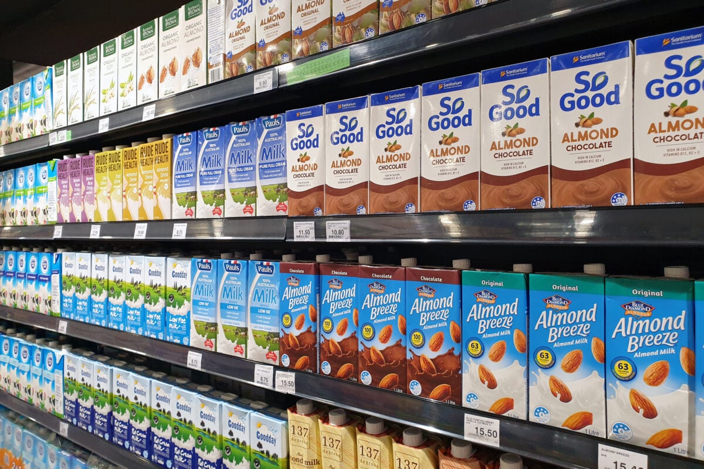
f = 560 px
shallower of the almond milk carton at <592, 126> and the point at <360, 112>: the almond milk carton at <592, 126>
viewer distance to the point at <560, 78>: 28 in
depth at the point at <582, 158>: 27 in
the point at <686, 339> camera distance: 25 in
